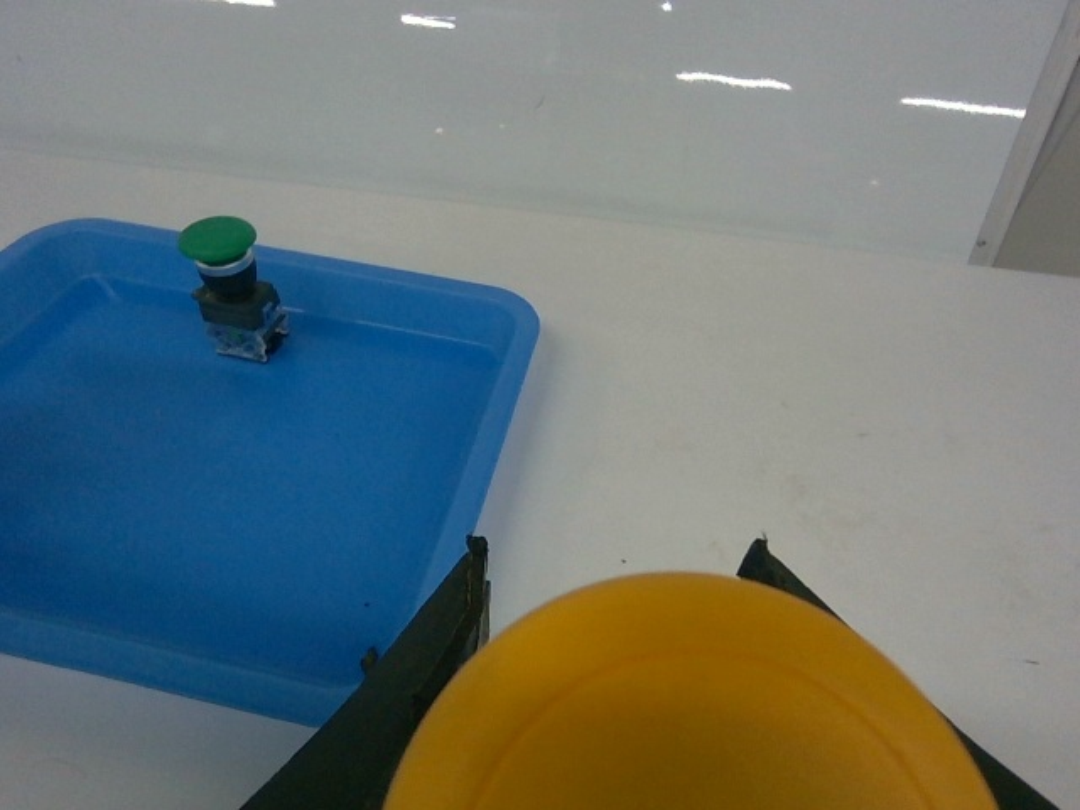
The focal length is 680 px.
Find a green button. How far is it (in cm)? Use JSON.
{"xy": [215, 240], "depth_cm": 34.0}
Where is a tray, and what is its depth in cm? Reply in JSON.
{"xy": [226, 523], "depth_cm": 31.3}
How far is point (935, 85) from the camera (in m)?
0.490
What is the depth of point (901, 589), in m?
0.320
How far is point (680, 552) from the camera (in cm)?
32.4
